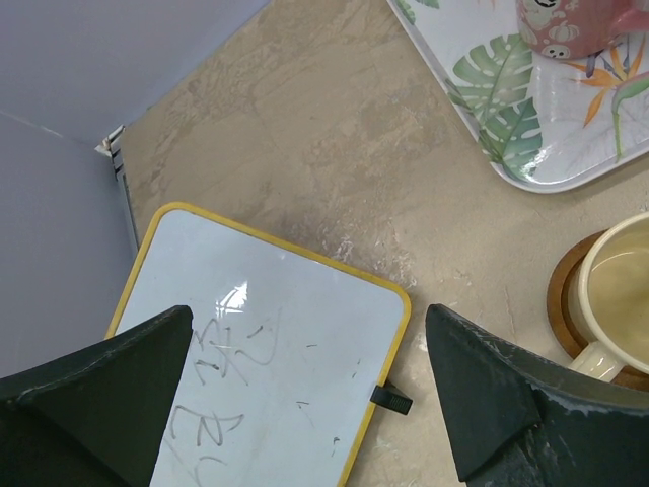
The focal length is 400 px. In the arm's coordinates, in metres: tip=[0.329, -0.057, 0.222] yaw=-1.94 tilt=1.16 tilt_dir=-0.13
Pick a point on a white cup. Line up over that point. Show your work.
White cup: pixel (609, 288)
Going straight down, the gripper lands at: (435, 335)
Gap right in the image ≈ 0.121 m
Gap up in the image ≈ 0.025 m
Image right, in the arm's axes = (cos(yaw), sin(yaw)) = (cos(-1.94), sin(-1.94)) = (-0.361, -0.933)
Image up, in the arm's axes = (-sin(yaw), cos(yaw)) = (0.933, -0.361)
Move = gap right × image right + gap up × image up = 0.121 × (-0.361, -0.933) + 0.025 × (0.933, -0.361) = (-0.020, -0.122) m
Goal = tip + move = (0.329, -0.057) + (-0.020, -0.122) = (0.309, -0.179) m
Distance to move = √((-0.020)² + (-0.122)²) = 0.124 m
Lined up before the move (within 0.02 m)? 0.124 ≥ 0.02, so no
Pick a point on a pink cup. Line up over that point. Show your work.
Pink cup: pixel (562, 29)
Going straight down, the gripper lands at: (435, 335)
Gap right in the image ≈ 0.118 m
Gap up in the image ≈ 0.204 m
Image right, in the arm's axes = (cos(yaw), sin(yaw)) = (cos(-1.94), sin(-1.94)) = (-0.361, -0.933)
Image up, in the arm's axes = (-sin(yaw), cos(yaw)) = (0.933, -0.361)
Move = gap right × image right + gap up × image up = 0.118 × (-0.361, -0.933) + 0.204 × (0.933, -0.361) = (0.148, -0.184) m
Goal = tip + move = (0.329, -0.057) + (0.148, -0.184) = (0.477, -0.241) m
Distance to move = √(0.148² + (-0.184)²) = 0.236 m
Lined up before the move (within 0.02 m)? 0.236 ≥ 0.02, so no
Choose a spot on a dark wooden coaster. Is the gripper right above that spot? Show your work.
Dark wooden coaster: pixel (564, 329)
Going straight down, the gripper lands at: (435, 335)
Gap right in the image ≈ 0.092 m
Gap up in the image ≈ 0.000 m
Image right, in the arm's axes = (cos(yaw), sin(yaw)) = (cos(-1.94), sin(-1.94)) = (-0.361, -0.933)
Image up, in the arm's axes = (-sin(yaw), cos(yaw)) = (0.933, -0.361)
Move = gap right × image right + gap up × image up = 0.092 × (-0.361, -0.933) + 0.000 × (0.933, -0.361) = (-0.033, -0.086) m
Goal = tip + move = (0.329, -0.057) + (-0.033, -0.086) = (0.296, -0.143) m
Distance to move = √((-0.033)² + (-0.086)²) = 0.092 m
Lined up (within 0.02 m)? 0.092 ≥ 0.02, so no
